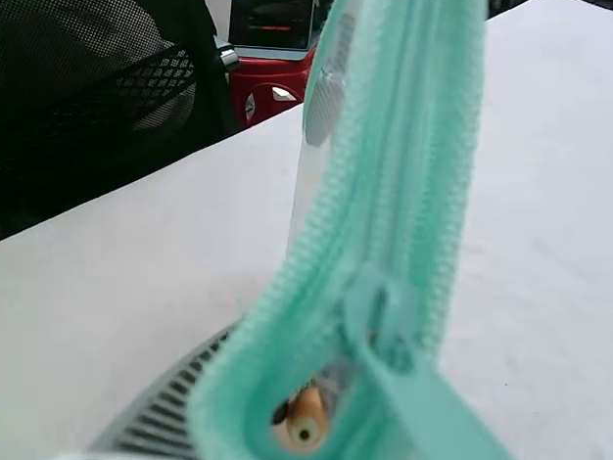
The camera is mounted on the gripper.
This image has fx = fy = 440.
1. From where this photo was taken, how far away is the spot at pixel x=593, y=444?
20.7 centimeters
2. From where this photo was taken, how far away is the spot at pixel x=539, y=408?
22.0 centimeters
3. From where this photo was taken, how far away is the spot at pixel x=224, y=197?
33.7 centimeters
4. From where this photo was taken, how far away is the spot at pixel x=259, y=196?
33.2 centimeters
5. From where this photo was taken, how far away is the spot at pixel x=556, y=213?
28.0 centimeters
